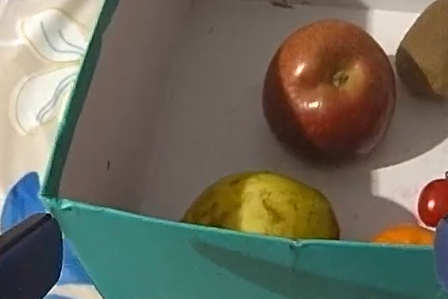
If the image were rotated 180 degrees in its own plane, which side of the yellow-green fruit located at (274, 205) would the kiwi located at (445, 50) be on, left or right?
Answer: Left.
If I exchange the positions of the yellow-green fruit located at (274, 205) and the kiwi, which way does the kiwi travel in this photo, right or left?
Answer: Left.
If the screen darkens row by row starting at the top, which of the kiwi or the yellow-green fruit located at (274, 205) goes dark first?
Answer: The kiwi.
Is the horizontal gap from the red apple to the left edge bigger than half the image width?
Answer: Yes.
